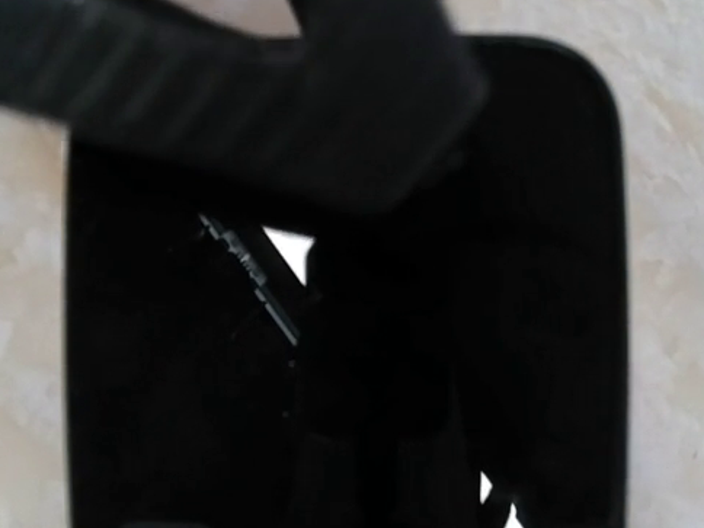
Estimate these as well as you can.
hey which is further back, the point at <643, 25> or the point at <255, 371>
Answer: the point at <643, 25>
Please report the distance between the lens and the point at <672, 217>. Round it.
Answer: approximately 28 cm
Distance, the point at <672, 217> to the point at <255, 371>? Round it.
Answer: approximately 24 cm
